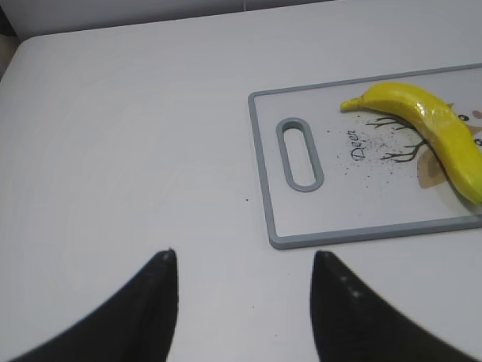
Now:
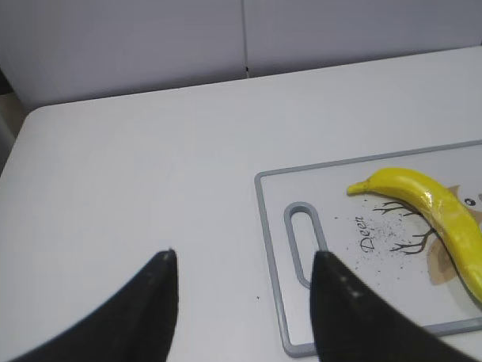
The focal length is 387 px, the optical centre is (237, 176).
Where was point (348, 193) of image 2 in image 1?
[342, 110]
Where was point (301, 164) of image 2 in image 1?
[296, 86]
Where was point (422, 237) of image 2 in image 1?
[413, 147]
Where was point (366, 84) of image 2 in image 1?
[366, 16]
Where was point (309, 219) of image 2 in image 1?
[302, 133]
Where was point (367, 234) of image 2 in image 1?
[359, 145]
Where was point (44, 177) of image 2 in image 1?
[37, 97]
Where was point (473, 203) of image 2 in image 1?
[467, 119]
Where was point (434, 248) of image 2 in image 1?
[424, 157]
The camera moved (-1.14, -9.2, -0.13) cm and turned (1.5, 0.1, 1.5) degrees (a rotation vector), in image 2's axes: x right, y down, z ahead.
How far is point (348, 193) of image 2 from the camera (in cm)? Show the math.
Same point in image 1: (342, 110)
Lens distortion: small
Corrected for the turn = (342, 110) rotated by (-1.5, -0.1, -1.5) degrees = (339, 118)
Parallax in y = 118 − 193 = -75 px
Pixels from centre = 118 − 176 = -58 px
Depth = (focal length × move down − pixels from centre × move ahead) ÷ parallax = (387 × (-9.2) − (-58) × (-0.13)) ÷ (-75) = (-3560.4 − 7.54) ÷ (-75) = -3567.94 ÷ (-75) = 47.6 cm
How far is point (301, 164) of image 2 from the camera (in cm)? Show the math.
Same point in image 1: (296, 86)
Lens distortion: small
Corrected for the turn = (296, 86) rotated by (-1.5, -0.1, -1.5) degrees = (293, 95)
Parallax in y = 95 − 164 = -69 px
Pixels from centre = 95 − 176 = -81 px
Depth = (focal length × move down − pixels from centre × move ahead) ÷ parallax = (387 × (-9.2) − (-81) × (-0.13)) ÷ (-69) = (-3560.4 − 10.53) ÷ (-69) = -3570.93 ÷ (-69) = 51.8 cm
